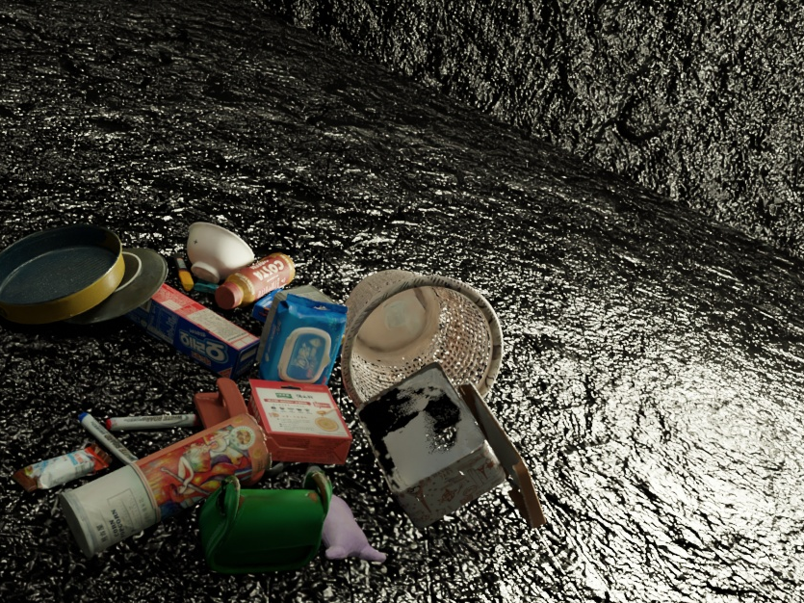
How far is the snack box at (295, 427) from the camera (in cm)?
113.5
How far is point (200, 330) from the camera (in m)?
1.240
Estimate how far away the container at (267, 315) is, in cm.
127.7
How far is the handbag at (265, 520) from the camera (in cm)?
92.8
